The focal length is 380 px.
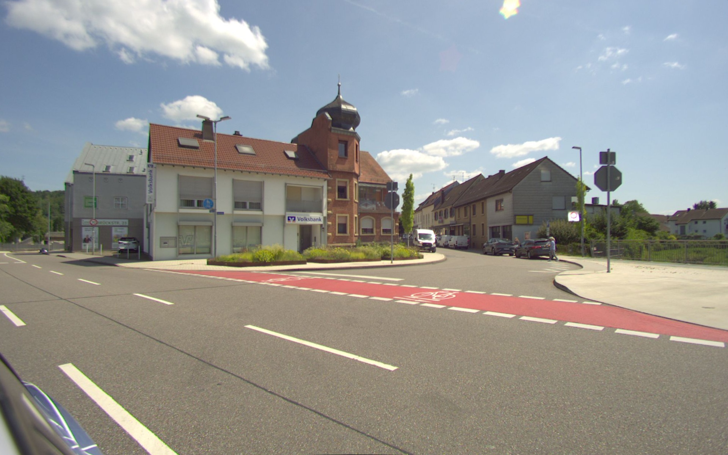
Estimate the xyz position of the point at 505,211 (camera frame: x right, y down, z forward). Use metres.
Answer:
(16.06, -1.54, 41.20)

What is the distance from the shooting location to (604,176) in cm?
1338

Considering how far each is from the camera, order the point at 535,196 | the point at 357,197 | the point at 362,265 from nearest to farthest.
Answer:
the point at 362,265
the point at 357,197
the point at 535,196

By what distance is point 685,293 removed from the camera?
8110 millimetres

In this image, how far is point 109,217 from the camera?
4158 cm

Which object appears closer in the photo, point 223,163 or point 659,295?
point 659,295

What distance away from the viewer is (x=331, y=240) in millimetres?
30338

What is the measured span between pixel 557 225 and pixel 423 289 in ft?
101

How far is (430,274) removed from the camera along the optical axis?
1475cm

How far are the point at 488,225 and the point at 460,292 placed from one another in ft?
129

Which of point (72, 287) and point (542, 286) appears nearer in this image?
point (542, 286)

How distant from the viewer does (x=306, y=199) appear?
3088cm

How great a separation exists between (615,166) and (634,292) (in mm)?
6540

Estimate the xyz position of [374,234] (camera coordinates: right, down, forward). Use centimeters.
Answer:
(141, 75, 3416)

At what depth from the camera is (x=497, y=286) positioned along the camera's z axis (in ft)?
34.8

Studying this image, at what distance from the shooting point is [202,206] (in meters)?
25.5

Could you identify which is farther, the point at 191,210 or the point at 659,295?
the point at 191,210

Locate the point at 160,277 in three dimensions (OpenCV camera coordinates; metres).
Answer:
(-7.90, 2.00, 15.12)

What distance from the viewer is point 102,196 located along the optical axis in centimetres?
4142

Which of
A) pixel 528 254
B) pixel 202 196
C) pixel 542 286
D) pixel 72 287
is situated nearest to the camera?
pixel 542 286

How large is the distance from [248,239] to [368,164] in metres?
16.7

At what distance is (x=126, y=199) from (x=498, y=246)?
1560 inches

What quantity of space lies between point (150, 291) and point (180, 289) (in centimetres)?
75
